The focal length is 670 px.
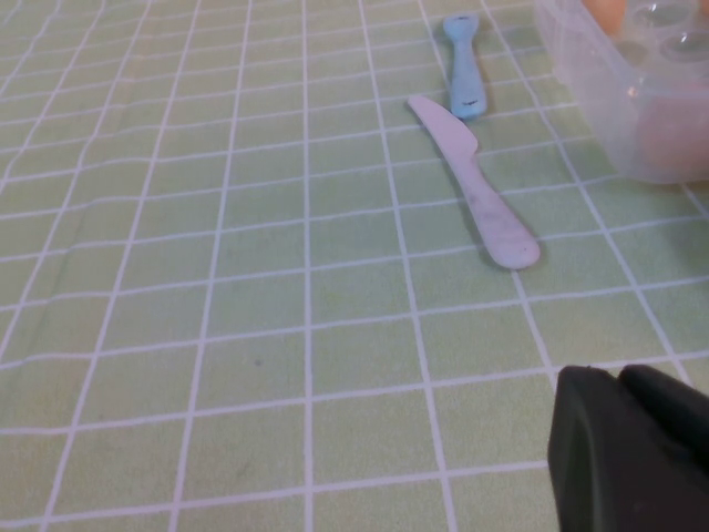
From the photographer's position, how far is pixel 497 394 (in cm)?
27.2

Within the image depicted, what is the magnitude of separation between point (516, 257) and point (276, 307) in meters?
0.120

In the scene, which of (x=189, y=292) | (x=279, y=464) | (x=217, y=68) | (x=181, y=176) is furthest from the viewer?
(x=217, y=68)

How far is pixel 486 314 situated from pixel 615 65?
0.143 m

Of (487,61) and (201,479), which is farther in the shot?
(487,61)

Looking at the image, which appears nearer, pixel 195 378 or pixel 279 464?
pixel 279 464

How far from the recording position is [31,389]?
316mm

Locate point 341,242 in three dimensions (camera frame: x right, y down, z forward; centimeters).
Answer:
(-0.8, -1.6, 36.1)

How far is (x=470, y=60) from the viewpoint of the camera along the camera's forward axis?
47.7cm

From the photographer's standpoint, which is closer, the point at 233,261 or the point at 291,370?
the point at 291,370

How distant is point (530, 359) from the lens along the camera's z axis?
11.14 inches

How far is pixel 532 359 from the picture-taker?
0.283 metres

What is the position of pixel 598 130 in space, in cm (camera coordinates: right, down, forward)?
(13.7, -8.1, 38.5)

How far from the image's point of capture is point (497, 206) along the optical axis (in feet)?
1.166

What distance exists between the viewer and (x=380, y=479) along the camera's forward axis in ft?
0.829

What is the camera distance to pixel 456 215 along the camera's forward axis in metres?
0.362

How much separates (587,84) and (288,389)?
24.7cm

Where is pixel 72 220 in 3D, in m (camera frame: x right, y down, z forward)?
(-0.174, -0.032, 0.415)

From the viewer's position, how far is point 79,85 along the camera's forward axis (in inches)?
21.77

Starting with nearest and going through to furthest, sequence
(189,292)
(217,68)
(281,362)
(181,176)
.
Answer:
(281,362)
(189,292)
(181,176)
(217,68)

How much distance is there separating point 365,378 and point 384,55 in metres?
0.311

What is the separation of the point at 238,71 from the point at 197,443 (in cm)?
34.2

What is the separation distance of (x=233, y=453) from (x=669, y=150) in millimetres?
251
